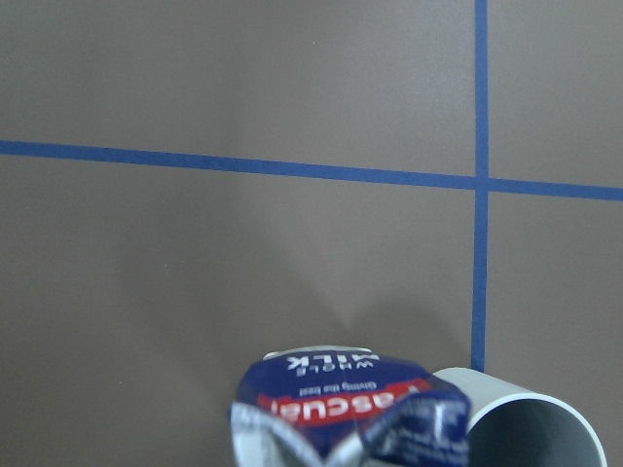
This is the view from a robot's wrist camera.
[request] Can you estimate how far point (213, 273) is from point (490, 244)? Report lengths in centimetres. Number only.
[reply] 20.1
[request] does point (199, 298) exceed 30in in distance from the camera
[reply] no
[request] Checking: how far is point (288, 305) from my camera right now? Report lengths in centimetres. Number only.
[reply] 31.9
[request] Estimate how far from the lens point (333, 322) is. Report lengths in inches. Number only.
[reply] 12.6
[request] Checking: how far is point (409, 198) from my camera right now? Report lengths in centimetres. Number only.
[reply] 33.2
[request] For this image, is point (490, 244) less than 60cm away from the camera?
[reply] yes
